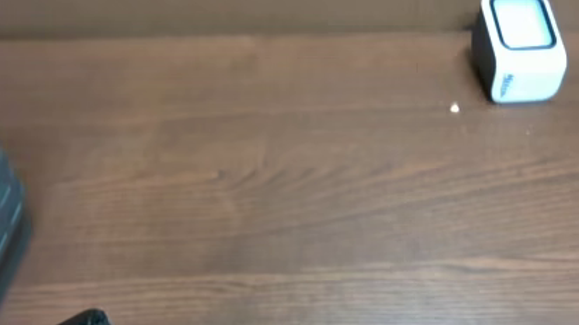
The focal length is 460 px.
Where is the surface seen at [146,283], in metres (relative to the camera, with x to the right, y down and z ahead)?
(-0.125, 0.108, 0.417)

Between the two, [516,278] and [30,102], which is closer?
[516,278]

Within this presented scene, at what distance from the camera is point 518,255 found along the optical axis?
1.334 ft

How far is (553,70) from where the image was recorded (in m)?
0.51

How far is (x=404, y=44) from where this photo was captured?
634 millimetres

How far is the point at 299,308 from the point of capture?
15.38 inches

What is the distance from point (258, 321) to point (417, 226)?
175 millimetres

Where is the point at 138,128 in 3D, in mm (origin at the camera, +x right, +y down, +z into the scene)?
(-172, -39, 551)

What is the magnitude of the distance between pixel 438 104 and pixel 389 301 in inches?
10.67

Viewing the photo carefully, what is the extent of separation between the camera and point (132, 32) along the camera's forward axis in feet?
2.27

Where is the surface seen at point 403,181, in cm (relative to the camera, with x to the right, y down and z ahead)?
(12.1, 2.0, 47.5)

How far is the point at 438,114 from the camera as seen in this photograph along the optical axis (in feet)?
1.77

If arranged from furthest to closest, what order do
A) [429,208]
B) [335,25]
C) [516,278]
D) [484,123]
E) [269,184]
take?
[335,25] > [484,123] > [269,184] > [429,208] > [516,278]

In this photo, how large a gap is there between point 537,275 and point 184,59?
0.50m

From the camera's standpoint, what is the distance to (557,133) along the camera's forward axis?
19.92 inches

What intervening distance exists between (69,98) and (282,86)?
259 millimetres

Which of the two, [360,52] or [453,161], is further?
[360,52]

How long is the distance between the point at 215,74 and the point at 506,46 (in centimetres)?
36.3

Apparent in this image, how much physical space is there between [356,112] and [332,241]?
0.18 m

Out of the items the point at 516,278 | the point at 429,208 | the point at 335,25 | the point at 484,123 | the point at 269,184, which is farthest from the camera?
the point at 335,25

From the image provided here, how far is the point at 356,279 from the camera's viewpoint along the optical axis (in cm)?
40.4

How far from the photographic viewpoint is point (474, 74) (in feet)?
1.91
